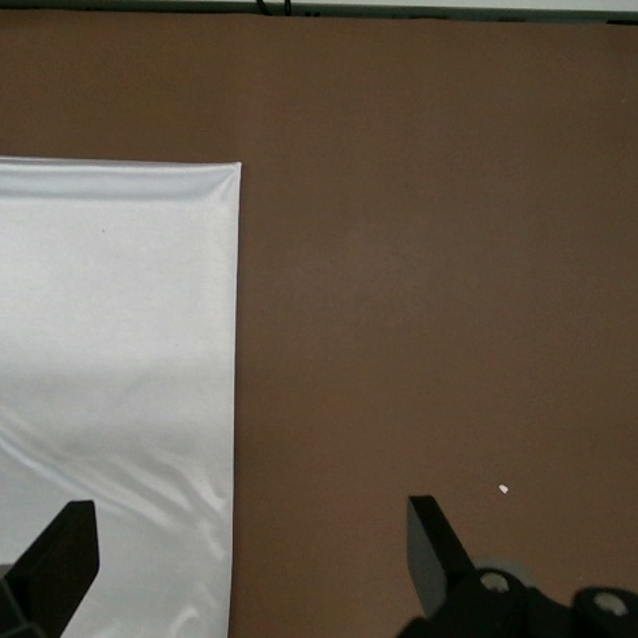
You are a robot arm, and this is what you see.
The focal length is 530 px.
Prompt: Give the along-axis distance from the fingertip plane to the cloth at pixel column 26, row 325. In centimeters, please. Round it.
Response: ~37 cm

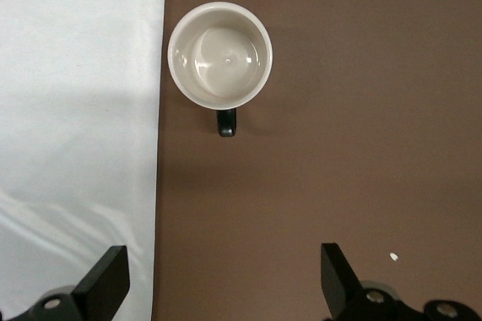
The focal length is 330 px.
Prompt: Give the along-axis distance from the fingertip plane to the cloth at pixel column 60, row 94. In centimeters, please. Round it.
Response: ~21 cm

